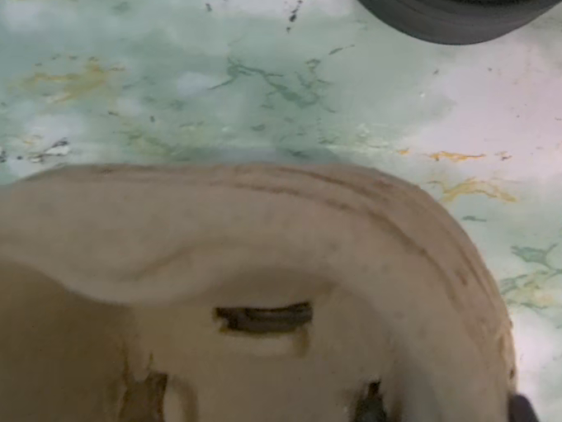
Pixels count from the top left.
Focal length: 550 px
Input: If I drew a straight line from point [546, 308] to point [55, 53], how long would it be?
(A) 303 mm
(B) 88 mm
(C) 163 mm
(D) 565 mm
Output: C
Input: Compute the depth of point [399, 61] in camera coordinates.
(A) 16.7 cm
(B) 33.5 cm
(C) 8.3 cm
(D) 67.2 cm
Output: A
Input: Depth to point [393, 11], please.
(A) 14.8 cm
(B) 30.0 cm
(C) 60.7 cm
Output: A
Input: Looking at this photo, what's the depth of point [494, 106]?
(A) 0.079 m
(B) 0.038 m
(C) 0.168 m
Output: C
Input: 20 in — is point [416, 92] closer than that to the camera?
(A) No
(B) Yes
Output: B
